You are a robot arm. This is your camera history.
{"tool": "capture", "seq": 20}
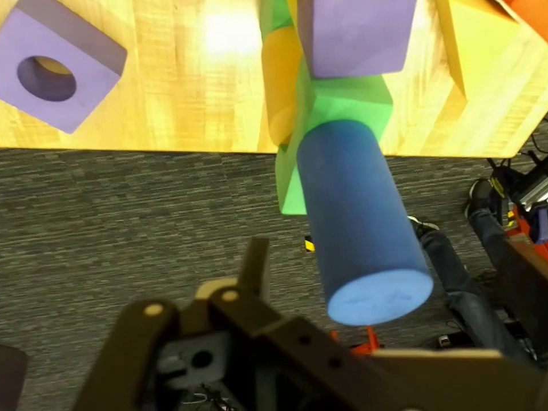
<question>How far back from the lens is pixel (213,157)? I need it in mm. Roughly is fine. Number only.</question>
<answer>1953</answer>
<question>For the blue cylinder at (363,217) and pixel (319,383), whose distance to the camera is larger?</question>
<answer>blue cylinder at (363,217)</answer>
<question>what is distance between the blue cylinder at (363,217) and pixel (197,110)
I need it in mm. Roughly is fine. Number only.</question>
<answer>293</answer>
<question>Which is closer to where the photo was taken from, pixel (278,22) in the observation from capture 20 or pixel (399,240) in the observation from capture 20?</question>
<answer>pixel (399,240) in the observation from capture 20</answer>
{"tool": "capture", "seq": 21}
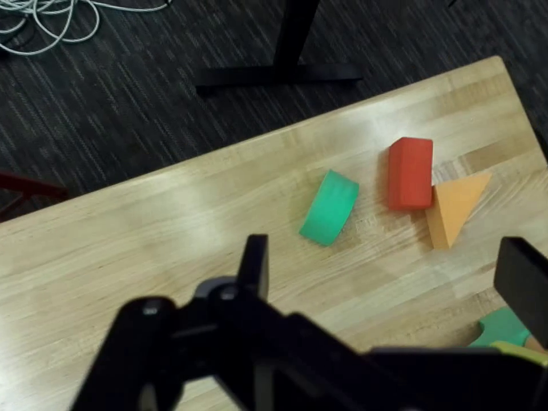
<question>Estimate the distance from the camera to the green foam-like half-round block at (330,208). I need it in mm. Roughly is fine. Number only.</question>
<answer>432</answer>
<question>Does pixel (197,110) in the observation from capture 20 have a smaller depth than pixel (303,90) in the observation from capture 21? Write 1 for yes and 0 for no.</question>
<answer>1</answer>
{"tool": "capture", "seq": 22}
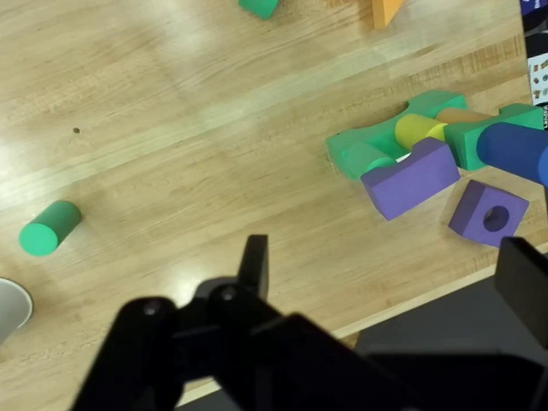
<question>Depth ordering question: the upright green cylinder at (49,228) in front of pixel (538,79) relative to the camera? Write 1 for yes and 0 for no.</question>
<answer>1</answer>
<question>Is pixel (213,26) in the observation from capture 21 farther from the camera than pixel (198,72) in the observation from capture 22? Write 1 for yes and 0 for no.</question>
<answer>1</answer>
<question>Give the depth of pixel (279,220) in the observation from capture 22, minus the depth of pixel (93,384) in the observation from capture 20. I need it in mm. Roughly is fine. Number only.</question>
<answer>476</answer>
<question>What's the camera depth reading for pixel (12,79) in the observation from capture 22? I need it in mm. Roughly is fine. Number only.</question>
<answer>468</answer>
